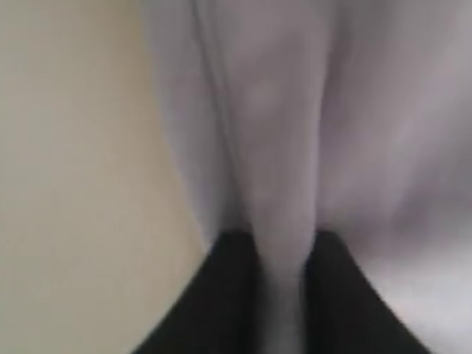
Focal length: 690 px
**Question:** does the gripper's pointing line pass within 4.8 cm of the white T-shirt seen at (276, 148)
(yes/no)
**Answer:** Yes.

**Question:** please estimate depth for the white T-shirt seen at (276, 148)
Round it.
**Answer:** The white T-shirt seen at (276, 148) is at a depth of 12 cm.

